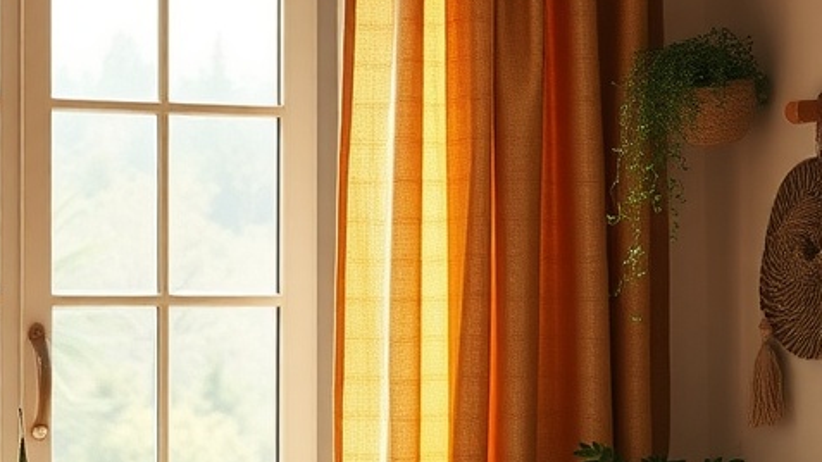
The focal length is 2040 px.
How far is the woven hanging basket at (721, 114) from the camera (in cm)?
405.1
